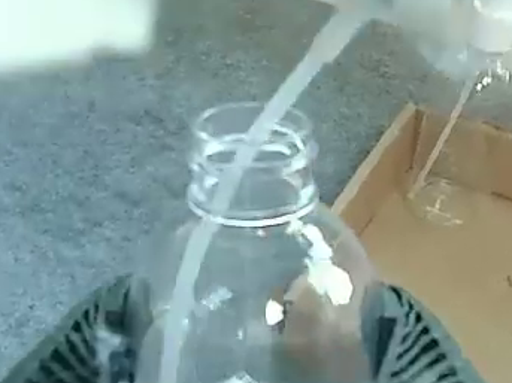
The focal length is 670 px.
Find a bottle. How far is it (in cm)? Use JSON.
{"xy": [275, 376], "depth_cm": 10.8}
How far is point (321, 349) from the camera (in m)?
0.11
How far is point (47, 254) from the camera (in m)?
0.33
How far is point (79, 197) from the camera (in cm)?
36.1
